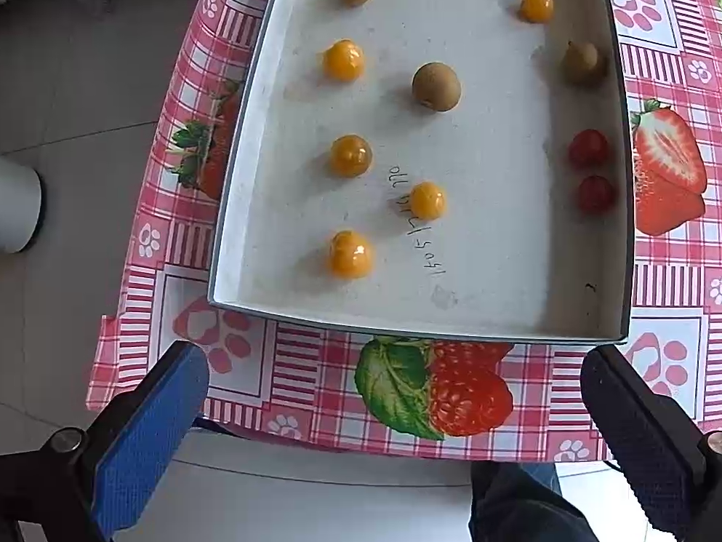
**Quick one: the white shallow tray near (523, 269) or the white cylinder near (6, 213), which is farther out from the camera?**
The white cylinder.

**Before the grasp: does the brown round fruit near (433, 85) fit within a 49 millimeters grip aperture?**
Yes.

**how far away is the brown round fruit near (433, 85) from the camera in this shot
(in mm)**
231 millimeters.

